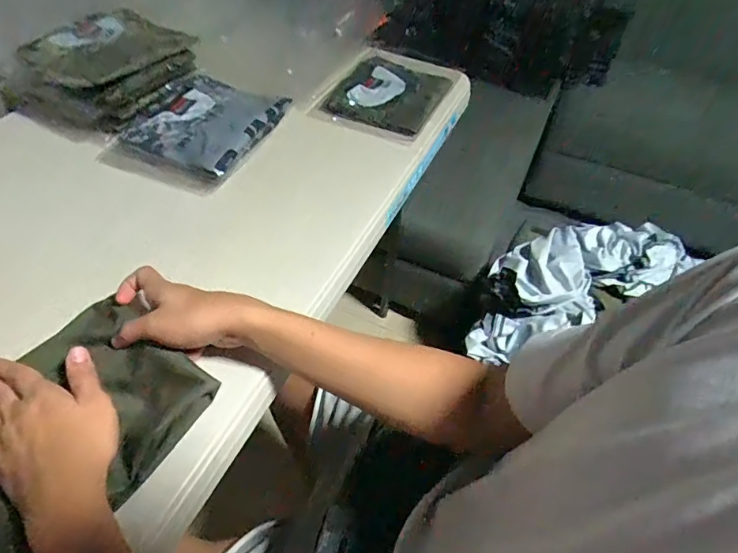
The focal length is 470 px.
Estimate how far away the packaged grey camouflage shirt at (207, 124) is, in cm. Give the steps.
Opposite edges: (100, 159), (292, 100)
Physical size ~ 30.2 cm
Apparent size = sqrt((292 - 100)**2 + (159 - 100)**2) = 201 px
Distance from the camera = focal length * physical size / apparent size = 470 * 30.2 / 201 = 70.6 cm
